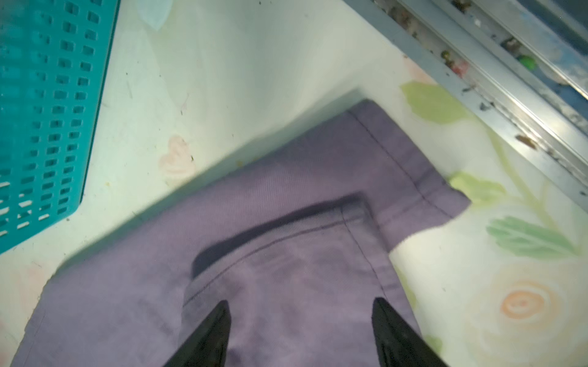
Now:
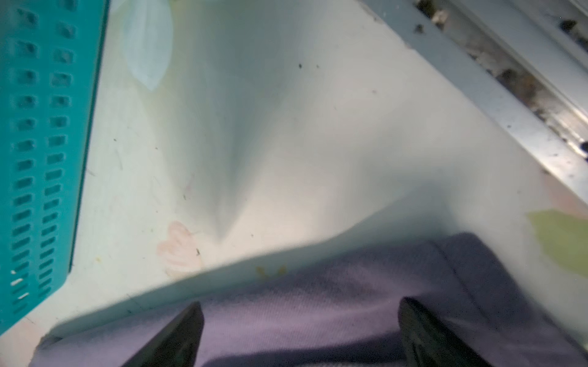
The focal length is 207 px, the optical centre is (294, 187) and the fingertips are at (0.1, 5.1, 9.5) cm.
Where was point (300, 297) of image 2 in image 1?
[268, 179]
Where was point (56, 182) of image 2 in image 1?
[78, 118]
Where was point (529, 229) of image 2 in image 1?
[402, 95]
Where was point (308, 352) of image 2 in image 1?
[273, 222]
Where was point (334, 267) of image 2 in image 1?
[289, 148]
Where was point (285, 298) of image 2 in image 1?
[256, 182]
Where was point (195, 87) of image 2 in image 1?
[189, 24]
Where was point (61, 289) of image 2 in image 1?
[72, 221]
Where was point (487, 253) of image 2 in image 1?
[383, 113]
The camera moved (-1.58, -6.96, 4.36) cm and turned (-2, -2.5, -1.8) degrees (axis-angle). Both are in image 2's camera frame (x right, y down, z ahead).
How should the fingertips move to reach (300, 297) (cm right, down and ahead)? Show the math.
Same point in image 1: (268, 179)
Lens distortion: small
With the camera's turn undone = (268, 179) rotated by (2, 2.5, 1.8) degrees = (277, 171)
Disparity in y = 171 - 297 = -126 px
Pixels from centre = 171 - 187 = -16 px
Depth = (focal length * move down - pixels from centre * move ahead) / disparity = (207 * (-6.96) - (-16) * 4.36) / (-126) = (-1440.72 - (-69.76)) / (-126) = -1370.96 / (-126) = 10.9 cm
Right of the camera ≈ 0.3 cm
Down from the camera ≈ 5.4 cm
From the fingertips = (right, down, depth) - fingertips = (0.3, 5.4, 10.9) - (0.1, 5.1, 9.5) = (0.2, 0.3, 1.4) cm
Between the fingers? maybe
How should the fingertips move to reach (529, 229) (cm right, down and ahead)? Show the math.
Same point in image 1: (402, 95)
Lens distortion: small, but non-square pixels can throw off triangulation
Estimated depth ≈ 7.8 cm
Right of the camera = (x - centre x) * depth / focal length = (529 - 294) * 7.8 / 207 = 8.9 cm
Down from the camera = (y - centre y) * depth / focal length = (229 - 187) * 7.8 / 207 = 1.6 cm
From the fingertips = (right, down, depth) - fingertips = (8.9, 1.6, 7.8) - (0.1, 5.1, 9.5) = (8.8, -3.5, -1.7) cm
Between the fingers? no
